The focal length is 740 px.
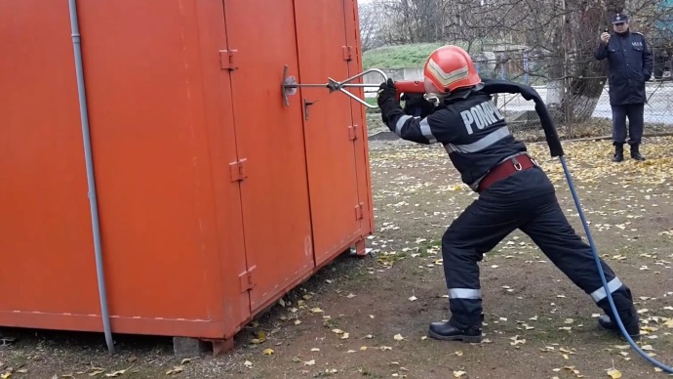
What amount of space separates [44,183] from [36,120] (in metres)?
0.34

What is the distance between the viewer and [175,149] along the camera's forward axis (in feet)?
12.3

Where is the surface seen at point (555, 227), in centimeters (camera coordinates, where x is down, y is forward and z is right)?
(20, 400, 119)

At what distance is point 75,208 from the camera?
398 cm

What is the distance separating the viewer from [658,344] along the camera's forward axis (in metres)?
3.96

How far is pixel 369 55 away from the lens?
3106 cm

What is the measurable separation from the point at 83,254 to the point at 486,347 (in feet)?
7.40

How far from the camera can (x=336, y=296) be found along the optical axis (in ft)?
16.8

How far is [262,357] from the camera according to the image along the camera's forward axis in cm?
404

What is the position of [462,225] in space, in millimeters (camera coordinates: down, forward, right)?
(197, 4090, 699)

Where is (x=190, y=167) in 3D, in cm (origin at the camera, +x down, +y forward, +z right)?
(-11, 373, -74)

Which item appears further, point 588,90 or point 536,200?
point 588,90

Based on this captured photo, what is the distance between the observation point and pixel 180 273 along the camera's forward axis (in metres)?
3.85

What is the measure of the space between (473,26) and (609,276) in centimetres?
1309

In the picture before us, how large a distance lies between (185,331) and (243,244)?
1.80ft

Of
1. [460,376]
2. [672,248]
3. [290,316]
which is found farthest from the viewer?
[672,248]

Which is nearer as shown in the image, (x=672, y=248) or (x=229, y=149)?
(x=229, y=149)

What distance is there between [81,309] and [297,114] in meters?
1.75

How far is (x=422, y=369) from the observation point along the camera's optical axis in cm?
379

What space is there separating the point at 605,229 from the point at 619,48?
435cm

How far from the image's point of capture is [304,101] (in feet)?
15.8

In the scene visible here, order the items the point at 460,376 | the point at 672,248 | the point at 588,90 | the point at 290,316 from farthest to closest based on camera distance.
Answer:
1. the point at 588,90
2. the point at 672,248
3. the point at 290,316
4. the point at 460,376

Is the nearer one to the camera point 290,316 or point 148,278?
point 148,278
